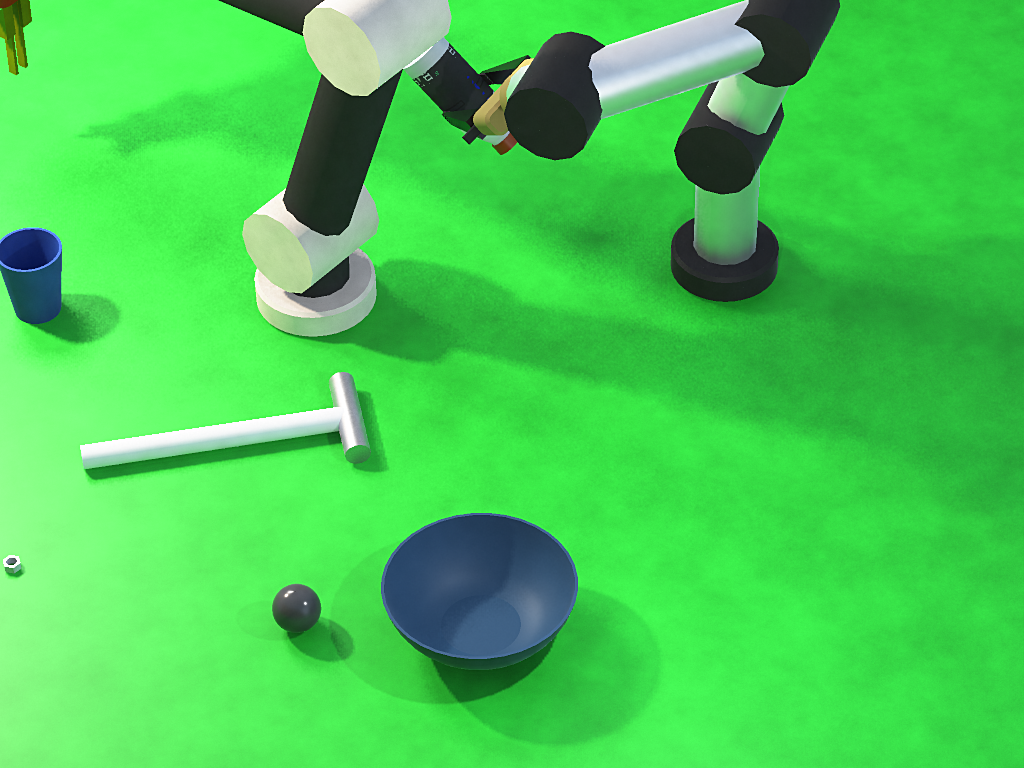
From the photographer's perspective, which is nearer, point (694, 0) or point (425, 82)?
point (425, 82)

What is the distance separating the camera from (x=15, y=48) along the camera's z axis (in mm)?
3487

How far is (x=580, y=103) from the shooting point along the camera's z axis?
3.077 m

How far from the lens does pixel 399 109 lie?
3.622m

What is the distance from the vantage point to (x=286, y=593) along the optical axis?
9.903ft

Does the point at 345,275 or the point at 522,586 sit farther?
the point at 345,275

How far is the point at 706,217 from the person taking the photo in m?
3.332

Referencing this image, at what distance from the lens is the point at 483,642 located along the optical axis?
3025 millimetres

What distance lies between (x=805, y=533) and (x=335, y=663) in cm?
49.1

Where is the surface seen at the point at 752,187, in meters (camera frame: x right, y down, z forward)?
(0.254, -0.207, 3.305)

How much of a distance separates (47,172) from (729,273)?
31.26 inches

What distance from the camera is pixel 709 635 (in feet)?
9.949

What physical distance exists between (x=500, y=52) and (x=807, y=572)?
89.1 cm

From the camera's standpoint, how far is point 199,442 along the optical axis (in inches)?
126.26

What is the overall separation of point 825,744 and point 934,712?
0.367ft

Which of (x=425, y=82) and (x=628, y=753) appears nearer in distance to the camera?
(x=628, y=753)

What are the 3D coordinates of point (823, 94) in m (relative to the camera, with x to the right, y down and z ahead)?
(0.361, -0.335, 3.629)

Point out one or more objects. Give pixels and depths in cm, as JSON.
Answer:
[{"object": "bowl", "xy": [479, 590], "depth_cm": 307.3}, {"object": "bottle", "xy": [454, 85], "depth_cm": 335.9}]
